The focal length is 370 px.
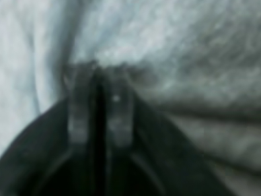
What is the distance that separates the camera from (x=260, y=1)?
0.332ft

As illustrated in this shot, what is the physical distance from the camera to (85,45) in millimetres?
109

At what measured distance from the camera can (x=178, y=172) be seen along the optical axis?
0.073m

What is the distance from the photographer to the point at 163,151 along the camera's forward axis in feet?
0.257

